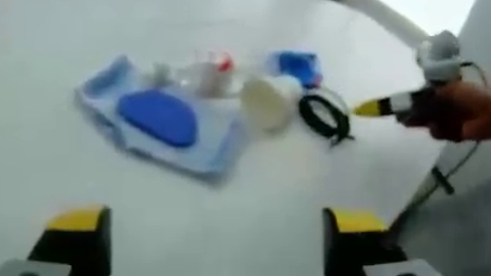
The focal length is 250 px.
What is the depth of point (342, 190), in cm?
30.3
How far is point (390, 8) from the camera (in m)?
1.90
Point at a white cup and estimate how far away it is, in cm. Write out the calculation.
Position in the image: (268, 97)
Endpoints: (271, 77), (271, 130)
Apparent size = 130 - 77 = 53 px
Real size: about 7.5 cm
Distance from the camera = focal length * real size / apparent size = 250 * 7.5 / 53 = 35.4 cm
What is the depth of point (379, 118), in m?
0.48
